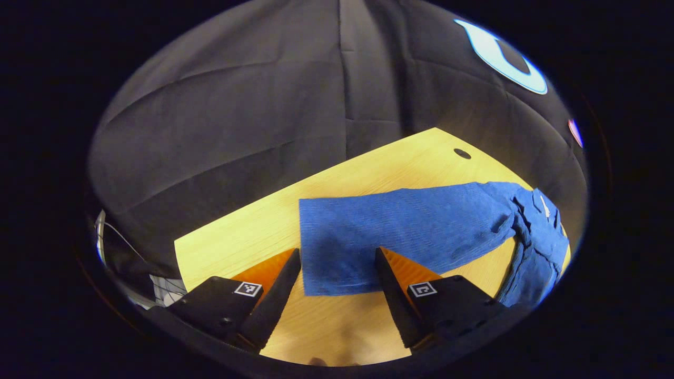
**Estimate how far point column 219, row 181 lies from the sleeve seen at column 400, row 231 in the physical scene.
(1) 549 mm
(2) 161 mm
(3) 1014 mm
(4) 297 mm**
1

**Depth reading at the sleeve seen at column 400, row 231?
(1) 83 mm
(2) 163 mm
(3) 22 mm
(4) 42 mm**
2

**Of the two, point column 416, row 146 and point column 198, row 201, which is closest to the camera?
(1) point column 198, row 201
(2) point column 416, row 146**
2

**the depth at point column 219, row 181?
(1) 460 mm
(2) 248 mm**
1

**What's the depth to point column 278, row 259?
(1) 310 mm
(2) 70 mm
(3) 189 mm
(4) 115 mm**
4

**If I drew a straight line from point column 365, row 262 to point column 416, row 146, how long would it be?
(1) 437 mm
(2) 290 mm
(3) 661 mm**
2

**From this vantage point, how far off is point column 335, row 213?
(1) 256 mm
(2) 367 mm
(3) 179 mm
(4) 525 mm**
3

